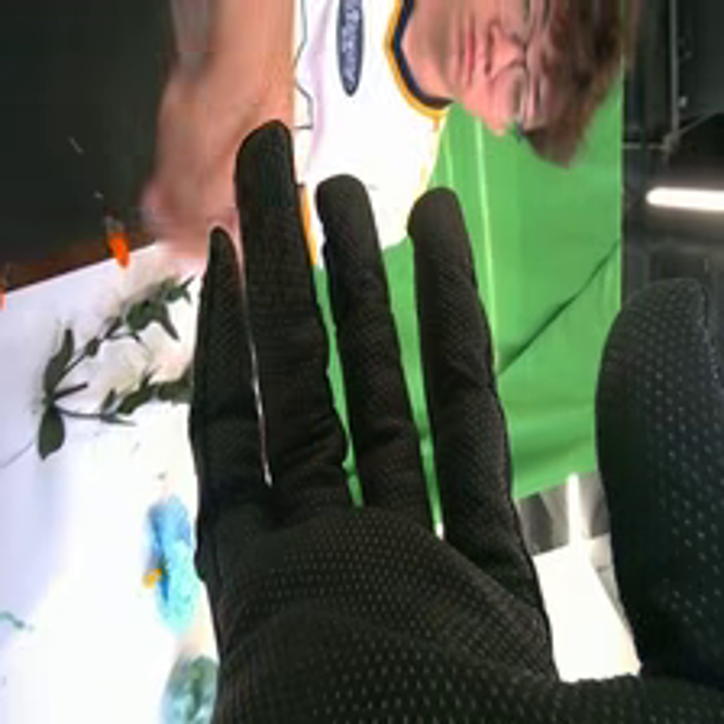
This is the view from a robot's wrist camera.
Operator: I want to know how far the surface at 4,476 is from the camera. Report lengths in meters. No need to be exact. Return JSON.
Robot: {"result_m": 0.15}
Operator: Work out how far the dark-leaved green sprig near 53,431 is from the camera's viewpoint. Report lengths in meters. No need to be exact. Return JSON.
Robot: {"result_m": 0.17}
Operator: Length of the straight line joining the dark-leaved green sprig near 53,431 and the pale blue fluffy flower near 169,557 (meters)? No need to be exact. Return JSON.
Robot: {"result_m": 0.07}
